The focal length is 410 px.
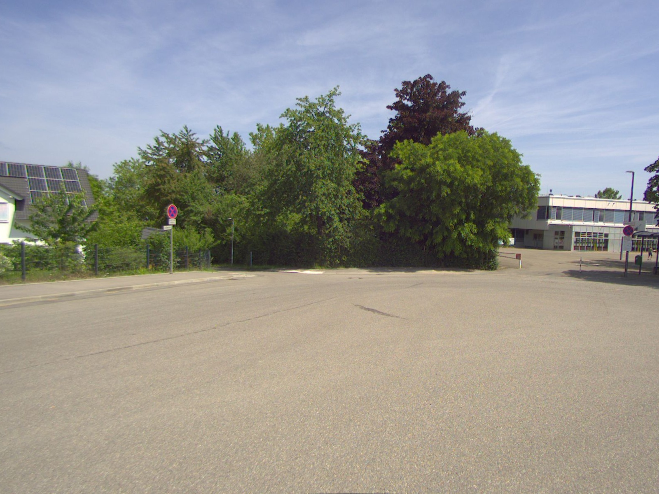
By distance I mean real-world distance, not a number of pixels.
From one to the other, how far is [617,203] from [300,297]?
72.1 metres

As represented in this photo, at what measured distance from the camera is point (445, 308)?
391 inches

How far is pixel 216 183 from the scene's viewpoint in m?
51.8

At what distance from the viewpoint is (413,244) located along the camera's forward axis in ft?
91.4

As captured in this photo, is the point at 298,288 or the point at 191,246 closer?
the point at 298,288

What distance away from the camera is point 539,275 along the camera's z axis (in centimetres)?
2257

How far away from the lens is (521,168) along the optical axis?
84.6 feet

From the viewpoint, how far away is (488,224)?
2566cm

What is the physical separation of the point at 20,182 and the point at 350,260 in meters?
24.6

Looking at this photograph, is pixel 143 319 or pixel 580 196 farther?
pixel 580 196

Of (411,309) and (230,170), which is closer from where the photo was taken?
(411,309)

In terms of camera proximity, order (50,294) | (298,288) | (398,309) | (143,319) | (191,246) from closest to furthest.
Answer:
(143,319) → (398,309) → (50,294) → (298,288) → (191,246)

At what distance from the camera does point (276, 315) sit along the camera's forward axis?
846 cm

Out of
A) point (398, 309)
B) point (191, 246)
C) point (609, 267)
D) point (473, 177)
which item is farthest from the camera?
point (609, 267)

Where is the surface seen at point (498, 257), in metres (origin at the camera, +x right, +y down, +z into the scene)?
(14.25, 0.88, 33.44)

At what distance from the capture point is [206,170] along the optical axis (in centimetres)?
4984

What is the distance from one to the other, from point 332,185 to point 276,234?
307 inches

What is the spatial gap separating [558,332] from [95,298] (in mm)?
10966

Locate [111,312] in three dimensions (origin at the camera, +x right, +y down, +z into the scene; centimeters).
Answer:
(-452, 131, 872)

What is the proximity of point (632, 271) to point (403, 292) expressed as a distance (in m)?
19.7

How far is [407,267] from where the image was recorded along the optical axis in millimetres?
26027

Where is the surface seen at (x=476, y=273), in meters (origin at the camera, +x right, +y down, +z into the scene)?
(8.63, 1.48, 23.31)

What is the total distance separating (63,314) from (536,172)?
27.5m
